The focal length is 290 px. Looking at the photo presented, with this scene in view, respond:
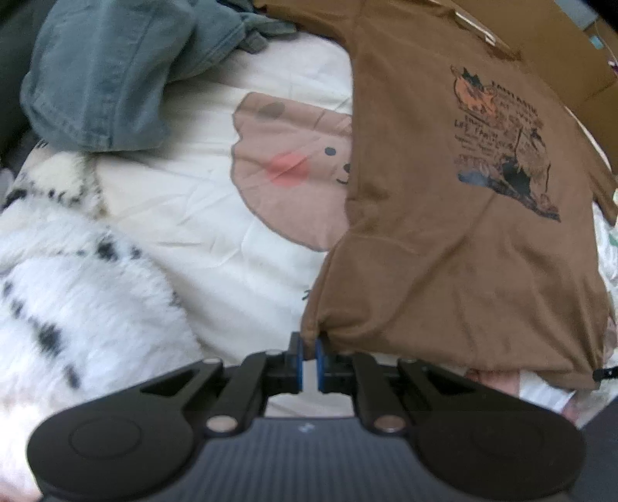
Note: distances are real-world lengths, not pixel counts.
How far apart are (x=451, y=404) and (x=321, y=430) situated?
3.7 cm

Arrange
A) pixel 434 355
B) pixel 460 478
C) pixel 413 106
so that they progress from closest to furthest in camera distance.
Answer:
pixel 460 478
pixel 434 355
pixel 413 106

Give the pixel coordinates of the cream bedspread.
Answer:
(201,216)

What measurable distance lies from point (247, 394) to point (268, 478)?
0.112 feet

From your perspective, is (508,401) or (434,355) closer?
(508,401)

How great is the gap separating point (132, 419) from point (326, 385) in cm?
7.1

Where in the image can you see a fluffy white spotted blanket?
(66, 301)

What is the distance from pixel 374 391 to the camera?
80 mm

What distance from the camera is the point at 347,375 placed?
4.03 inches

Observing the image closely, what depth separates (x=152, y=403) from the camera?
0.07 metres

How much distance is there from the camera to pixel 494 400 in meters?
0.07

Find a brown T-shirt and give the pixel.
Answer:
[444,239]

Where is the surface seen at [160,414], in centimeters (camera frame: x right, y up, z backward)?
(-4.0, -3.7, -6.3)

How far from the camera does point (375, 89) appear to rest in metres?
0.24

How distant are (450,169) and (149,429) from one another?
29.2 cm

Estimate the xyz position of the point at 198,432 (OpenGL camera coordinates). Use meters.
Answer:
(-0.028, -0.040, -0.061)

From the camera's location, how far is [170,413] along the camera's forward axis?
6.4cm

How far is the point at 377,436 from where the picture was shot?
0.198ft

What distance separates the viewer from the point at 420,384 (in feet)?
0.27

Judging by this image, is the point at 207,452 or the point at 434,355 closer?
the point at 207,452
